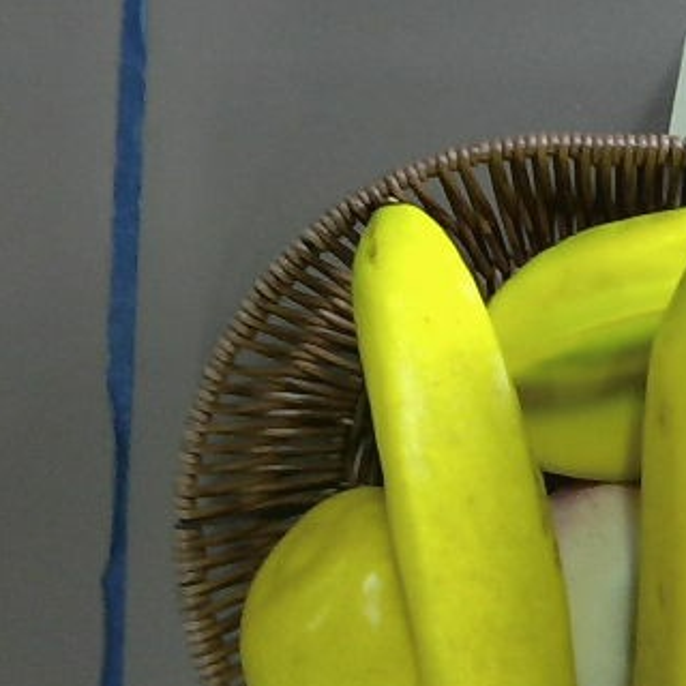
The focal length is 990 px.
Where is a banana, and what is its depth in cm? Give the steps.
Location: (476, 552)
Opposite edges: (384, 479), (529, 451)
Span in the image = √((529 - 384)² + (479 - 451)²) = 148 px
Real span ≈ 3.5 cm
Distance = focal length × real span / span in the image = 990 × 3.5 / 148 = 23.4 cm
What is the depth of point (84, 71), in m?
0.34
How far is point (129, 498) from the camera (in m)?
0.34
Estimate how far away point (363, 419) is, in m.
0.31
